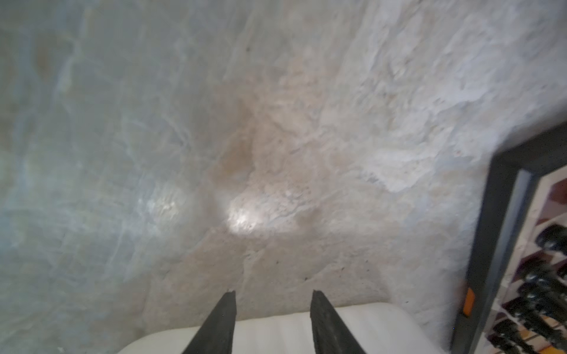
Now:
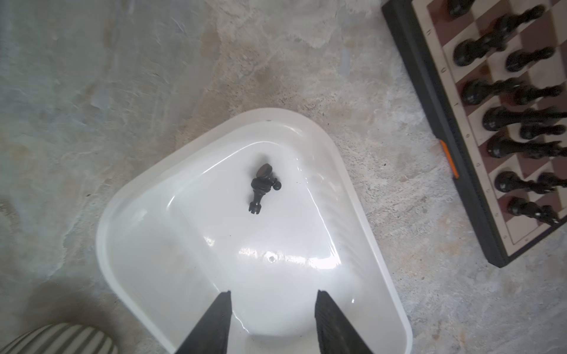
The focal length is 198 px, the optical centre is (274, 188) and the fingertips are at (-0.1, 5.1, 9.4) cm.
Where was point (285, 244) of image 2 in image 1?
out of view
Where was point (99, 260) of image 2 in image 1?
out of view
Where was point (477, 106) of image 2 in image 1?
[523, 277]
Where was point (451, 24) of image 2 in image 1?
[560, 206]
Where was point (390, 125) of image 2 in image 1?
[432, 271]
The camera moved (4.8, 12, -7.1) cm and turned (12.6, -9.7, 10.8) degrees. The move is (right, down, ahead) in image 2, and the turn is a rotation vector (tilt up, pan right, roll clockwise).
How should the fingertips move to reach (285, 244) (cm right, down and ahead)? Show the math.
In image 1: out of view, so can't triangulate
Depth: about 20.2 cm
Right of the camera: about 1.1 cm
Down from the camera: about 5.3 cm
From the fingertips = (right, down, depth) - fingertips = (1.1, 5.3, 20.2) - (-0.1, 5.1, 9.4) = (1.2, 0.2, 10.8) cm
Between the fingers? no
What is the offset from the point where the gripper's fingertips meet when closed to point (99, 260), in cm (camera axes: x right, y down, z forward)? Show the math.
In image 1: out of view, so can't triangulate
Depth: about 11.9 cm
Right of the camera: about -10.5 cm
Down from the camera: about 4.1 cm
From the fingertips = (right, down, depth) - fingertips = (-10.5, 4.1, 11.9) - (-0.1, 5.1, 9.4) = (-10.4, -1.0, 2.5) cm
Between the fingers? no
